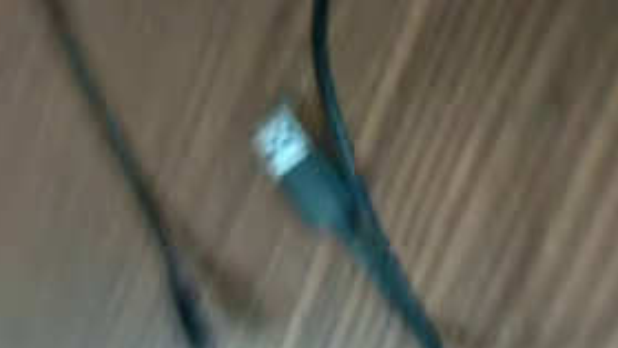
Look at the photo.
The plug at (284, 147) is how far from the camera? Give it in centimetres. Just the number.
18.3
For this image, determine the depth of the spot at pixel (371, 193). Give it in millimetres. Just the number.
179
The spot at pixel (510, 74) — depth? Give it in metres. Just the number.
0.165
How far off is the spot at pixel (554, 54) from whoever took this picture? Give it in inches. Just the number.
6.4
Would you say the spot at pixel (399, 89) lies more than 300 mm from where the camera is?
no
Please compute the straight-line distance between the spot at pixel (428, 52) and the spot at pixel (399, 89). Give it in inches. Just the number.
0.4
